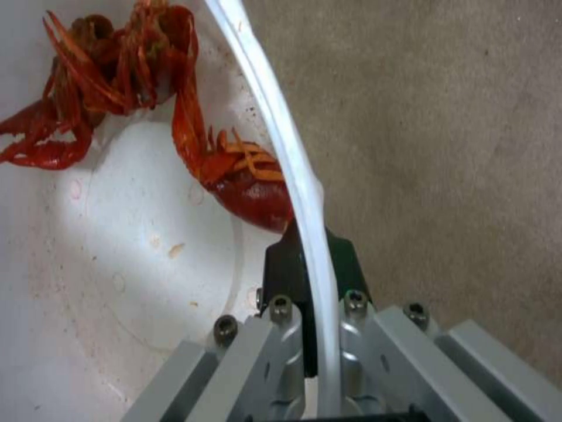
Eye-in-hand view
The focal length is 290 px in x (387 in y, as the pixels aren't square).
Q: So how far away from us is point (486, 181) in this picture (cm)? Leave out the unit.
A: 63.1
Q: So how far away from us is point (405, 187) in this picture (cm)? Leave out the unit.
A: 68.2
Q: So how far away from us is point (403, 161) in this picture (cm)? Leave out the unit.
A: 67.1
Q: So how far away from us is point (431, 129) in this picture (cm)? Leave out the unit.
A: 64.1
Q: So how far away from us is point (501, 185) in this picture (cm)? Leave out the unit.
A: 62.4
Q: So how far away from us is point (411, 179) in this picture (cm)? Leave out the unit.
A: 67.4
